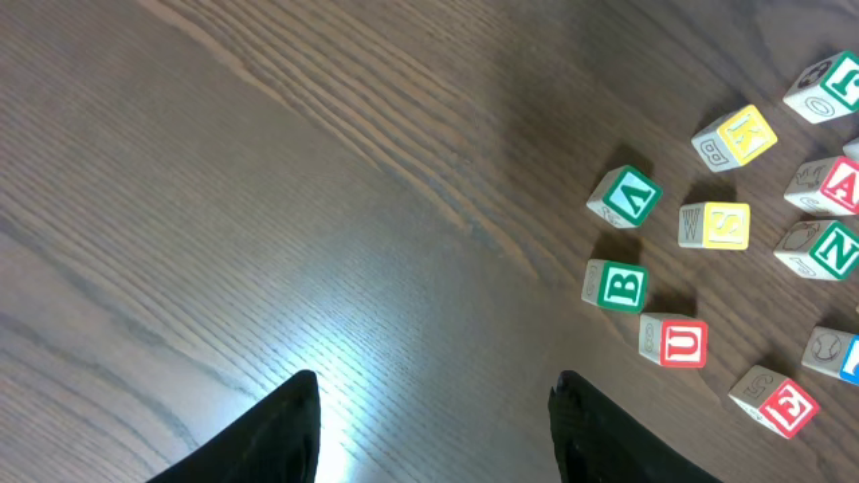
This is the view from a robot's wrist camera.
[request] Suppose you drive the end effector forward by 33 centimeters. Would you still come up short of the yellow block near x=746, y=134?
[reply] no
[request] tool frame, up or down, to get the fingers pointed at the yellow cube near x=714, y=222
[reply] down
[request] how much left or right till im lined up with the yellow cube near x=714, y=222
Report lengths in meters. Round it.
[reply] right 0.18
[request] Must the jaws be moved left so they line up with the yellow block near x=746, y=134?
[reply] no
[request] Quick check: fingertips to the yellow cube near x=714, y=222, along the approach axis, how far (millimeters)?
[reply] 188
